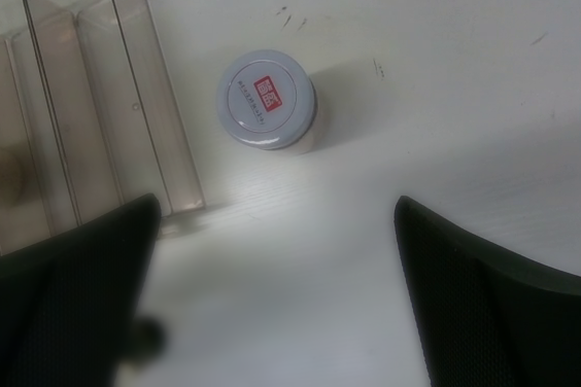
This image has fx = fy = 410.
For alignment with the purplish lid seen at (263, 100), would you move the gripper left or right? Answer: Left.
